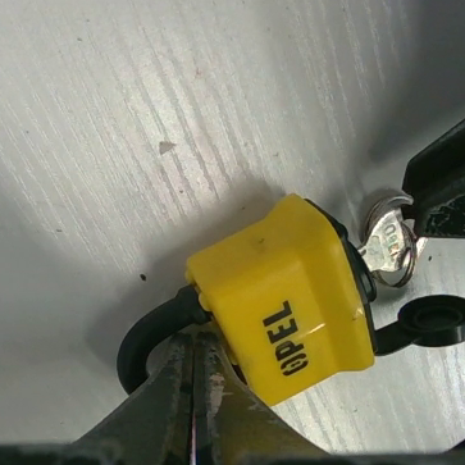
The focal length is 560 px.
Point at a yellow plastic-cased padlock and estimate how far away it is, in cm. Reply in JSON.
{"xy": [270, 278], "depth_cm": 12.7}
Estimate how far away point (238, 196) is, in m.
0.148
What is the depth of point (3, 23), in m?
0.118
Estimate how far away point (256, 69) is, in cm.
13.9
